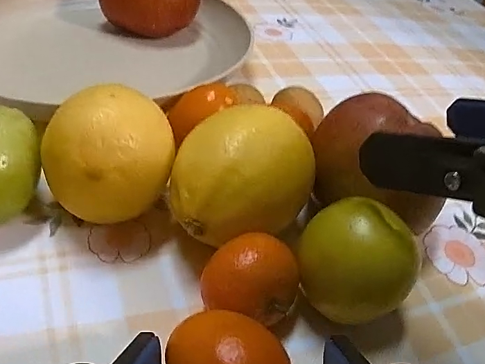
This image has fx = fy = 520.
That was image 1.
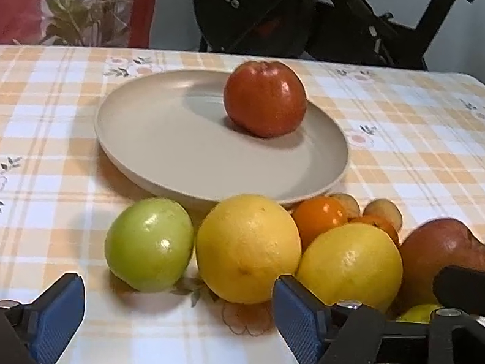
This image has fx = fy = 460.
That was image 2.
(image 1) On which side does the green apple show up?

right

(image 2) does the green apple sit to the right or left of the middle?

left

